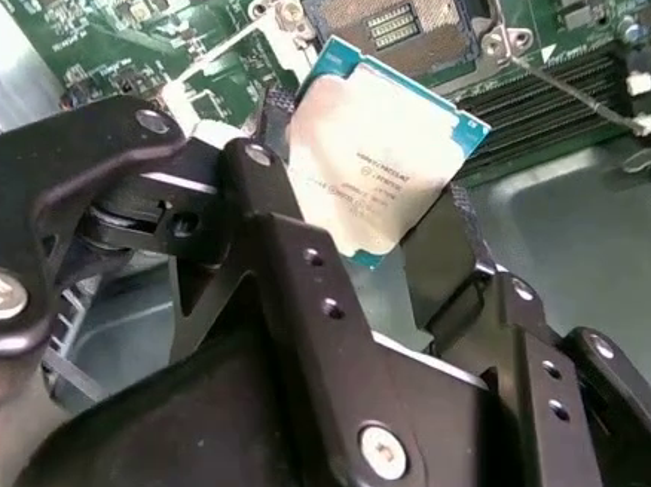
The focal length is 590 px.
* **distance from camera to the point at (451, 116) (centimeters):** 14.2
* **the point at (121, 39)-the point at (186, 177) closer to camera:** point at (186, 177)
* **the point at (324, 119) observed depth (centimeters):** 13.8
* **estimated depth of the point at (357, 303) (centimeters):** 8.4
